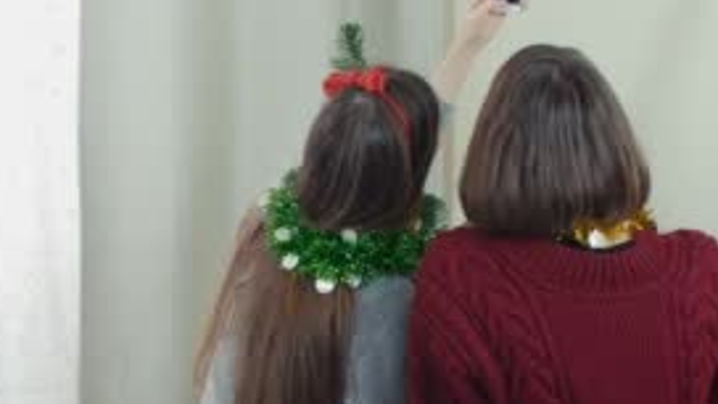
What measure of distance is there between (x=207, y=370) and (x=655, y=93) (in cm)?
101

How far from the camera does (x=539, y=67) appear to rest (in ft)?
6.42

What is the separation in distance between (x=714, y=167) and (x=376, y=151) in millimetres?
871

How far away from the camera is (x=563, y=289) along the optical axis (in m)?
1.92

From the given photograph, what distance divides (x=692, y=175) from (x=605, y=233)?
68cm

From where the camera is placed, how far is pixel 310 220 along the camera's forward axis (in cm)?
196

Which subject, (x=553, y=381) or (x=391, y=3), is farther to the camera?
(x=391, y=3)

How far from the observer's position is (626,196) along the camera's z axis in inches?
76.5

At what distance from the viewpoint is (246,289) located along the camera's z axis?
78.0 inches

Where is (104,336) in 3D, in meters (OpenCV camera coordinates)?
(-0.48, 0.25, 3.03)

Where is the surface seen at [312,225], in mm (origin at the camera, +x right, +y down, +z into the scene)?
(-56, 29, 1953)

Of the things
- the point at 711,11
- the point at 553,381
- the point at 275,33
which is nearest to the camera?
the point at 553,381

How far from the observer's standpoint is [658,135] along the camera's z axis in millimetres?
2720

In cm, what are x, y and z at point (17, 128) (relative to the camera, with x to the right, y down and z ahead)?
(-61, -13, 287)

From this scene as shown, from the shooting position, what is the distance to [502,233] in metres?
1.96

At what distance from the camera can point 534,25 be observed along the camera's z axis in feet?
9.83

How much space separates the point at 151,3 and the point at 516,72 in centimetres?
121

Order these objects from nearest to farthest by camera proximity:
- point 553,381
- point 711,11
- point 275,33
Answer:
point 553,381
point 711,11
point 275,33

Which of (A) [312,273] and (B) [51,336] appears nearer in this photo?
(A) [312,273]

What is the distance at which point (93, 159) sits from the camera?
3.00m

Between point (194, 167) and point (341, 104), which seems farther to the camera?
point (194, 167)

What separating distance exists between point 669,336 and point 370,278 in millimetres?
362

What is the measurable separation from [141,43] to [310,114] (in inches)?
14.0
